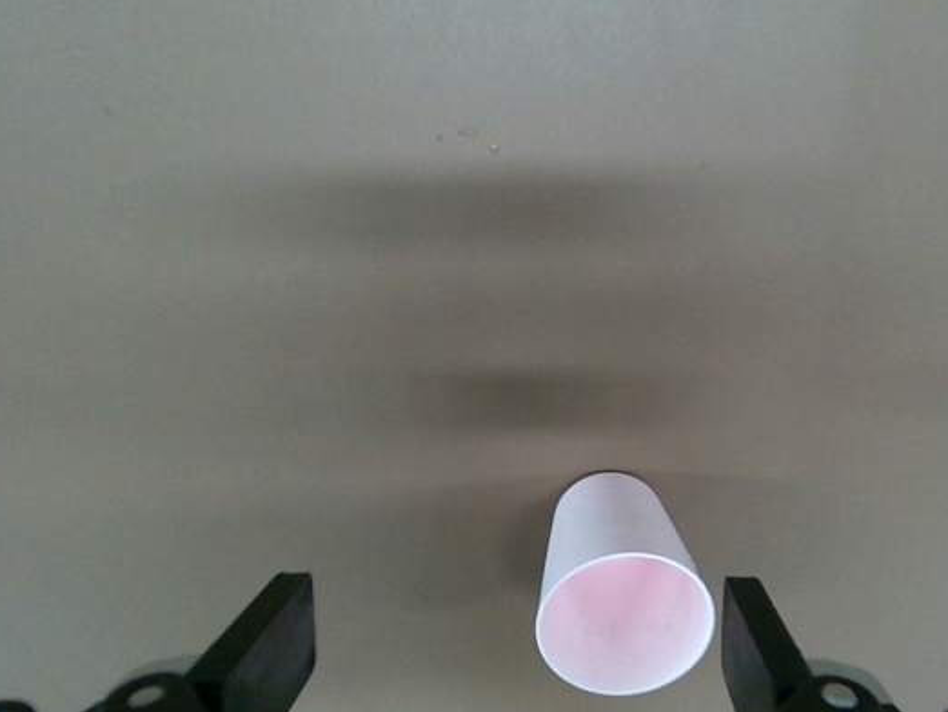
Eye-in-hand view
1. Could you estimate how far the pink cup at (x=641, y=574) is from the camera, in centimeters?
36 cm
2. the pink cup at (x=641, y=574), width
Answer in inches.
3 in
